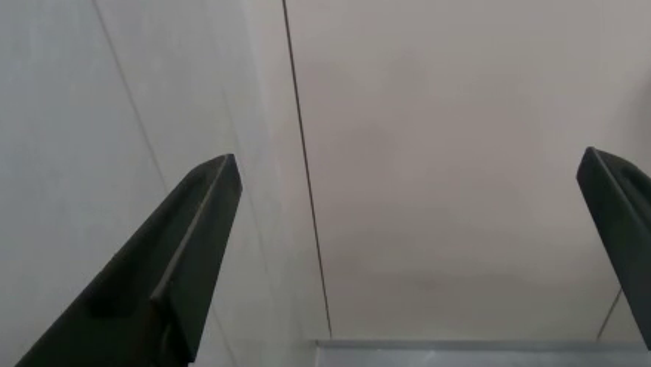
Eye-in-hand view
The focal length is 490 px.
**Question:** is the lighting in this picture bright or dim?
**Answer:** dim

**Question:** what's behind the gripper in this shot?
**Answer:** there are plain, pale flat panels with thin dark seams between them.

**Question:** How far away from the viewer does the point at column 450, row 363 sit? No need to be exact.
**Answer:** 0.78 m.

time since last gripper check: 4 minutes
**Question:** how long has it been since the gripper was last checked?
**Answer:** 4 minutes

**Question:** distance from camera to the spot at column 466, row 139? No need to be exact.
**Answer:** 0.56 m.

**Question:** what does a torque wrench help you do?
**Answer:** it helps you tighten a bolt or nut to a set amount of torque.

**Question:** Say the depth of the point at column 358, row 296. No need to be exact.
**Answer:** 0.75 m.

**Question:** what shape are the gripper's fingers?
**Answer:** they're long and angular, narrowing towards the tips.

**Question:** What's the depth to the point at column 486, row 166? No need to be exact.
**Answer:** 0.58 m.

